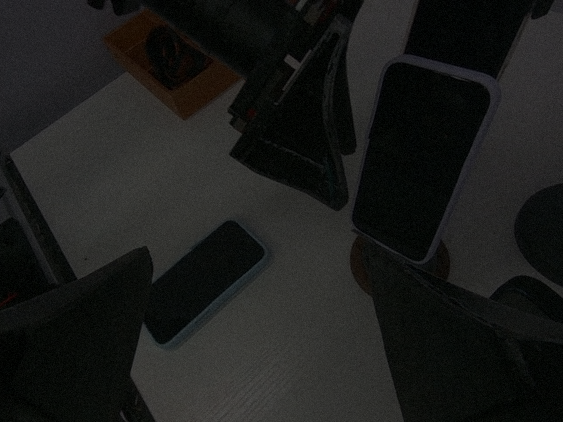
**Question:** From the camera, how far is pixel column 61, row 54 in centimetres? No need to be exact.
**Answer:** 64 cm.

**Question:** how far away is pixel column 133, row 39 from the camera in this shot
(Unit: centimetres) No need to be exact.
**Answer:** 69 cm.

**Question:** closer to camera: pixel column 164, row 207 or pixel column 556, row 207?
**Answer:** Pixel column 556, row 207.

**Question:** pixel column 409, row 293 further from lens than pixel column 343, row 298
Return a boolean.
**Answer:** False

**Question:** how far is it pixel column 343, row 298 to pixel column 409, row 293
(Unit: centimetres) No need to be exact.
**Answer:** 27 cm.

